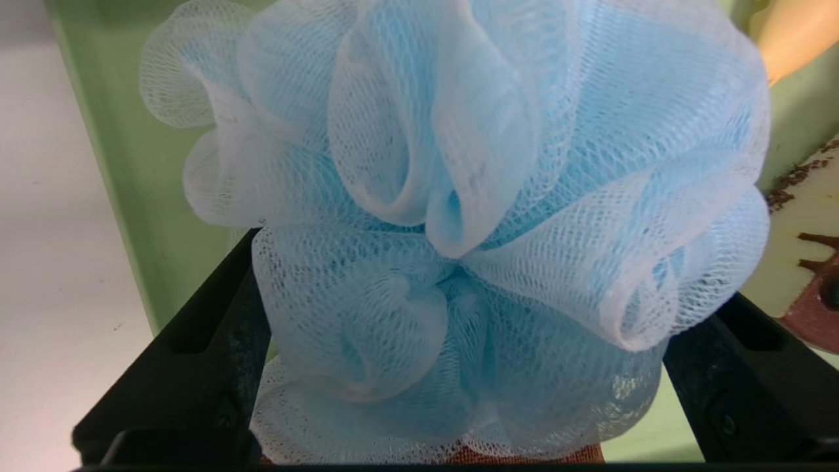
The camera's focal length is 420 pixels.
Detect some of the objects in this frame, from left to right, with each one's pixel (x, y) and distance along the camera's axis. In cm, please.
- green plastic tray: [170, 252], 16.2 cm
- yellow plastic object: [788, 35], 15.5 cm
- brown and cream object: [796, 281], 14.8 cm
- reddish brown object: [811, 318], 14.5 cm

